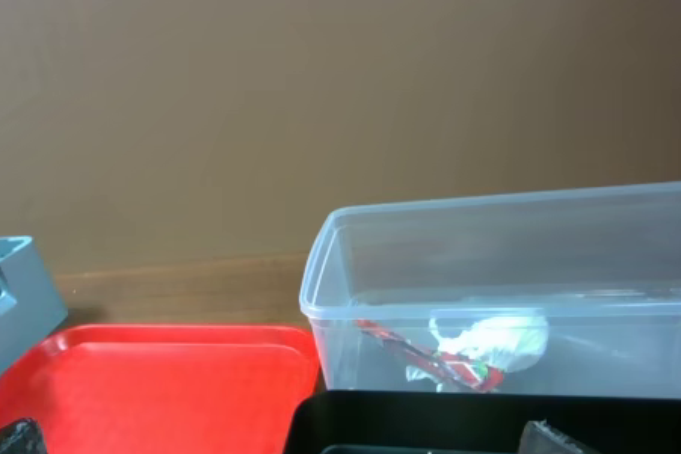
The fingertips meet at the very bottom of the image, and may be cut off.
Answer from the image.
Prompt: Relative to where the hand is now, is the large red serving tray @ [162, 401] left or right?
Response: left

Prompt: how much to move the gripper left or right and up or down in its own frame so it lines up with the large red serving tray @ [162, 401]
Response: left 10.1 centimeters, down 20.3 centimeters

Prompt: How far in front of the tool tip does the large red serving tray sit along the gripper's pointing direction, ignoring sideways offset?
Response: 25.2 centimeters

